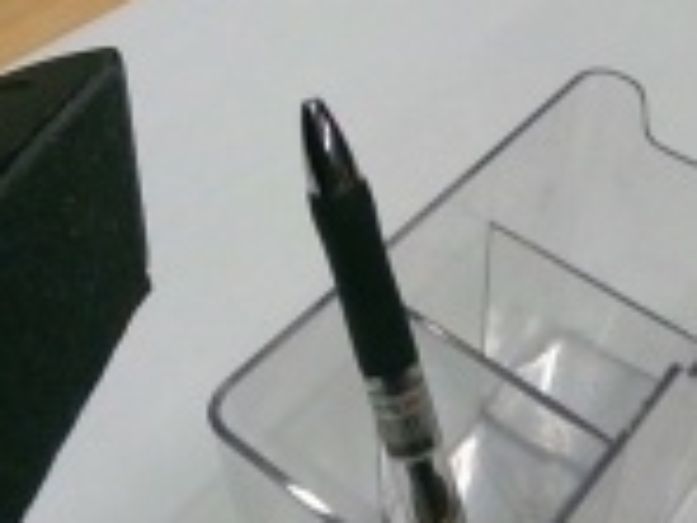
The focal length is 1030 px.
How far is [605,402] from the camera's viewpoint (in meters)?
0.247

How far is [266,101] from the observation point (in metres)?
0.400

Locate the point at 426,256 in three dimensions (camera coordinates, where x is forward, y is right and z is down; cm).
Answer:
(22.0, 1.7, -0.1)

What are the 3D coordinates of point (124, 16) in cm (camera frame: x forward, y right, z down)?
(44.4, -9.5, -10.6)

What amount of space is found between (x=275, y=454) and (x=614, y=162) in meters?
0.111

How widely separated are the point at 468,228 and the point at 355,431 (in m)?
0.051

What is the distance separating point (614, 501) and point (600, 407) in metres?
0.058

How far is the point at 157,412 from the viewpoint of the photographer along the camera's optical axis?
309mm

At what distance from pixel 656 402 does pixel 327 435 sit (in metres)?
0.074

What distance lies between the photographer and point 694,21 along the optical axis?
0.418m

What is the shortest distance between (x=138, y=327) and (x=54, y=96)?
0.244 metres

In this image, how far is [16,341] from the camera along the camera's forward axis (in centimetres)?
8.4

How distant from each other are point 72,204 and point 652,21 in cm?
37.6

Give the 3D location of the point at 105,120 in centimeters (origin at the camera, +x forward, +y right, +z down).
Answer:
(9.6, -2.2, -1.3)

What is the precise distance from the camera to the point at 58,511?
29.0 centimetres

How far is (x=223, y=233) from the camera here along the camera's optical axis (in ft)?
1.162

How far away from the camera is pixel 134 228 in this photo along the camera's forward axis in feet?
0.338

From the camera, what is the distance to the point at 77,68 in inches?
3.79
